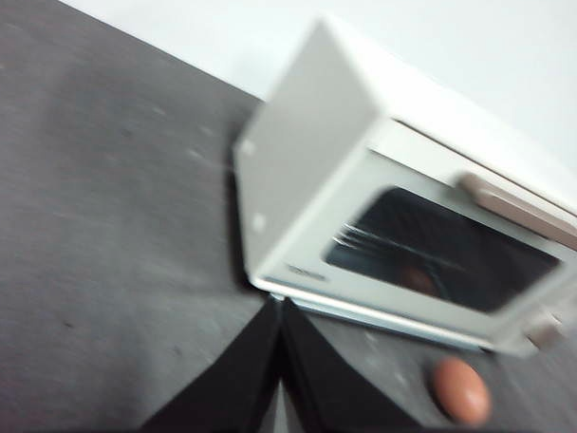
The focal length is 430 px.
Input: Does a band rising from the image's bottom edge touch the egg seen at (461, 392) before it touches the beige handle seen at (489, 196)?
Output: Yes.
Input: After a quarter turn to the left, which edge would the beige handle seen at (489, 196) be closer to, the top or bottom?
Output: Top.
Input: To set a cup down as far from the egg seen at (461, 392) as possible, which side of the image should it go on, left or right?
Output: Left.
